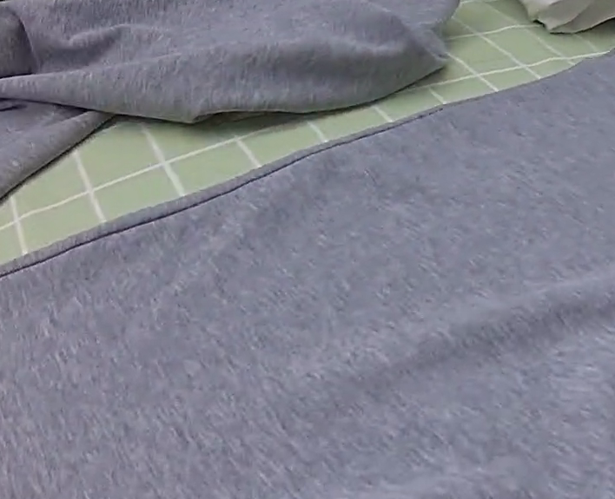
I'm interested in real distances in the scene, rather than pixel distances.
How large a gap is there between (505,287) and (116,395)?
0.148 meters

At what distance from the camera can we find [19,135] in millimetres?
313

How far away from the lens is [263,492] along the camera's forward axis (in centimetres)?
18.3

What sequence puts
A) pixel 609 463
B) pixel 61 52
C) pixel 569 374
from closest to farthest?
pixel 609 463 → pixel 569 374 → pixel 61 52

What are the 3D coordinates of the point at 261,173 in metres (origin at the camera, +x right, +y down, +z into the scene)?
(-0.020, -0.034, 0.287)

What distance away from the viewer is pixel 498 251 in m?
0.254

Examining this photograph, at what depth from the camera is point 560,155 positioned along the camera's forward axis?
1.002ft

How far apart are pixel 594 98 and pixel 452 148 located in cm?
11.3

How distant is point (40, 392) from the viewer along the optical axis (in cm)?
20.9

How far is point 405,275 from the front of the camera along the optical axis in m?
0.241

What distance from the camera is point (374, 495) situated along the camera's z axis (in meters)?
0.181

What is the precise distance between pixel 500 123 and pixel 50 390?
0.246 m

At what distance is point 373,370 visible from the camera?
0.216 meters

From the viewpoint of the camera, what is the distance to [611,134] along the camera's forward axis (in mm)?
320

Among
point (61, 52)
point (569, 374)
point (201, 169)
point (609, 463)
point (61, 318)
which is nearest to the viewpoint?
point (609, 463)

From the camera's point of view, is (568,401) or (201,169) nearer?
(568,401)

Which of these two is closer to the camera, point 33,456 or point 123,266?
point 33,456

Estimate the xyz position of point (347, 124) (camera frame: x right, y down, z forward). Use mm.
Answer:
(19, -64, 325)

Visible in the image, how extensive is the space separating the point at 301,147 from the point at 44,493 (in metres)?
0.196

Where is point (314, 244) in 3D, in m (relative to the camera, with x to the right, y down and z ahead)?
(0.003, -0.002, 0.254)

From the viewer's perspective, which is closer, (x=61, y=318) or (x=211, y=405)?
(x=211, y=405)

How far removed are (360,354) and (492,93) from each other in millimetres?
192

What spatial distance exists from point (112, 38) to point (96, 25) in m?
0.016
